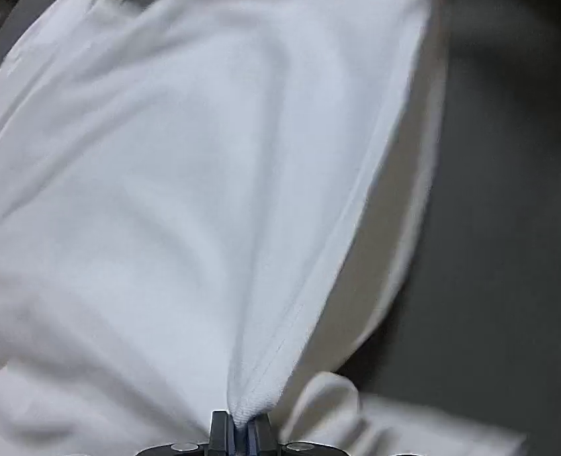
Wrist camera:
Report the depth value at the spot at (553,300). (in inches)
About 7.0 in.
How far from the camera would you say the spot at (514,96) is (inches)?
About 8.7 in.
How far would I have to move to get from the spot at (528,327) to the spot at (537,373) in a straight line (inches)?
About 0.7 in.
